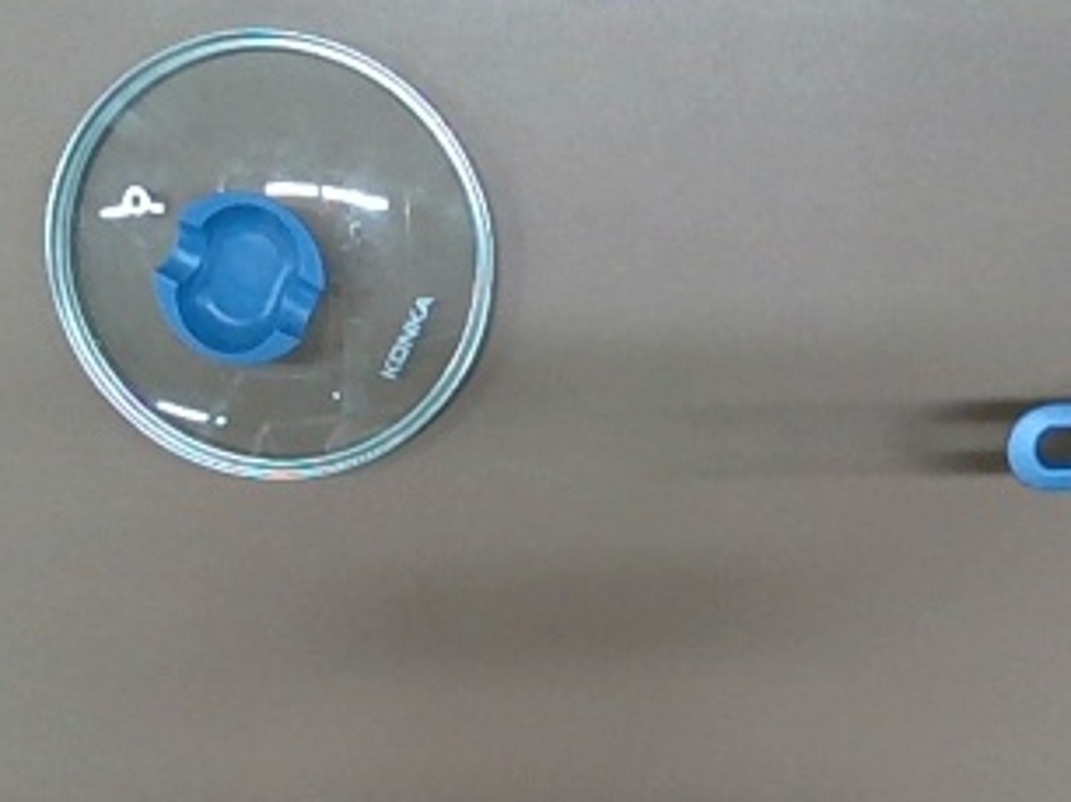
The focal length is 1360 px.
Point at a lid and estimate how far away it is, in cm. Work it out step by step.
Position in the image: (271, 229)
Edge pixels: (269, 33), (269, 478)
Size in pixels = 478 - 33 = 445 px
True size ≈ 17.0 cm
Distance = focal length · true size / size in pixels = 1360 · 17.0 / 445 = 52.0 cm
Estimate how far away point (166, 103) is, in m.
0.508
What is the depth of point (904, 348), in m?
0.535
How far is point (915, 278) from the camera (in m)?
0.528
